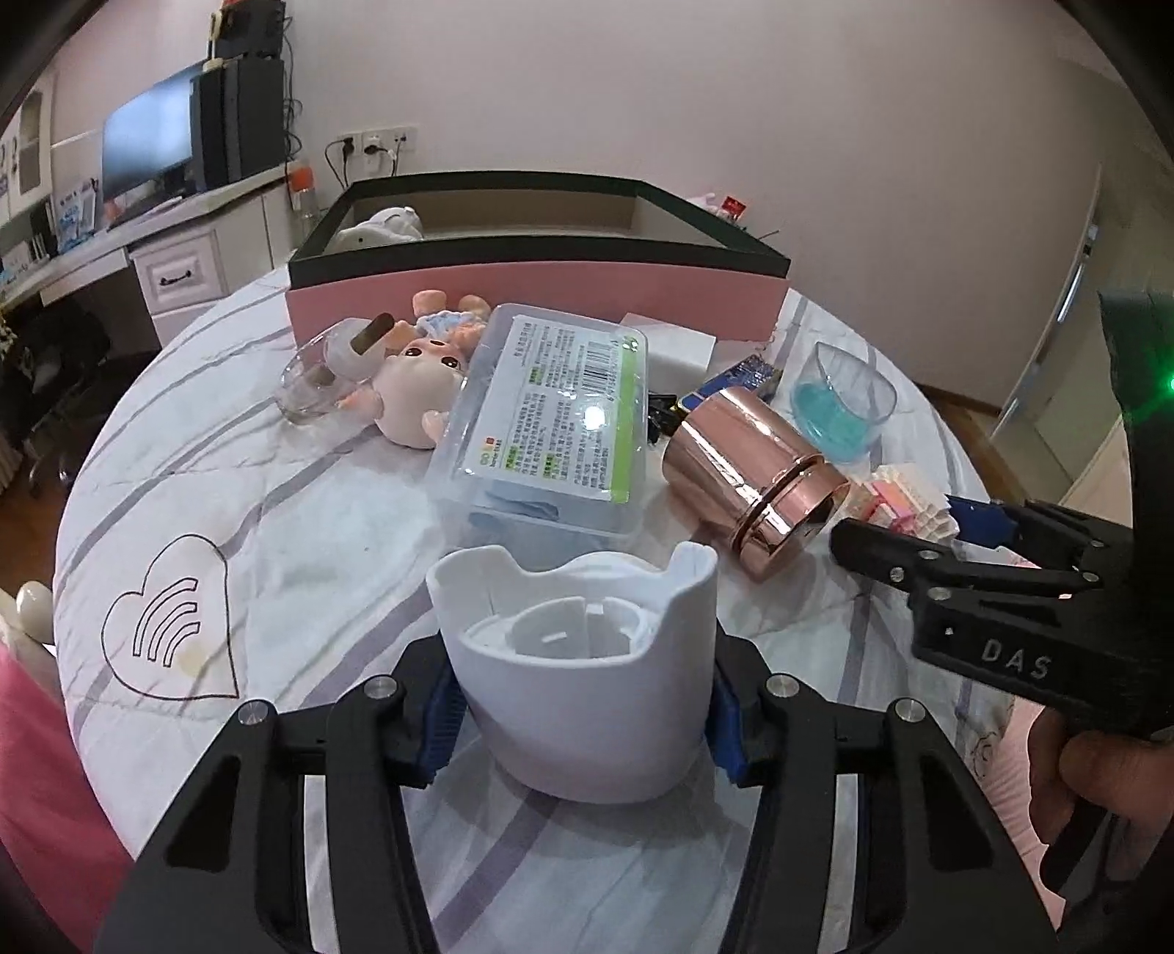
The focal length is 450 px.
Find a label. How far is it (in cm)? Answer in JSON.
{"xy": [551, 419], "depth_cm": 12.9}
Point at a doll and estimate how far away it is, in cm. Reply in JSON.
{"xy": [419, 382], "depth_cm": 14.8}
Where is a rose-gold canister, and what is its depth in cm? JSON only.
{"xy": [749, 470], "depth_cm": 13.1}
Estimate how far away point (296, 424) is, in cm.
16.2
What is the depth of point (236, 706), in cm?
8.5
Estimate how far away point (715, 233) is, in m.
0.294
